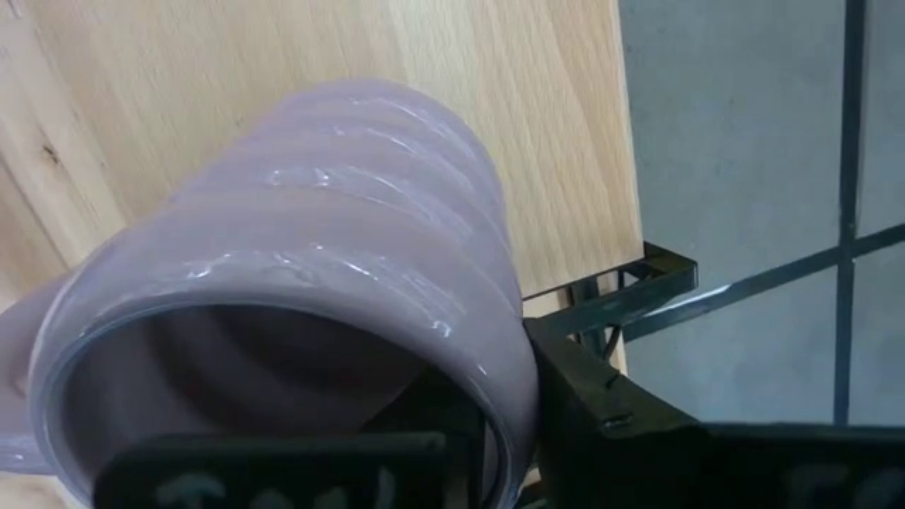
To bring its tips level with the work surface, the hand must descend 8.8 cm.
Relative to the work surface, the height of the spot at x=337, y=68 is 0.0 cm.
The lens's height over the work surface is 18.1 cm.
